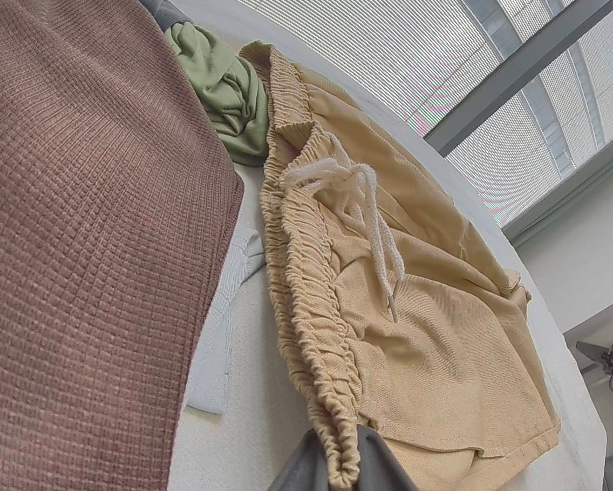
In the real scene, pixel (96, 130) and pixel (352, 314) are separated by 12 cm, point to point.
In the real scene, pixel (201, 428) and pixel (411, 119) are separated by 153 cm, point to point.
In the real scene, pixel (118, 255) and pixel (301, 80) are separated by 21 cm, point to point.
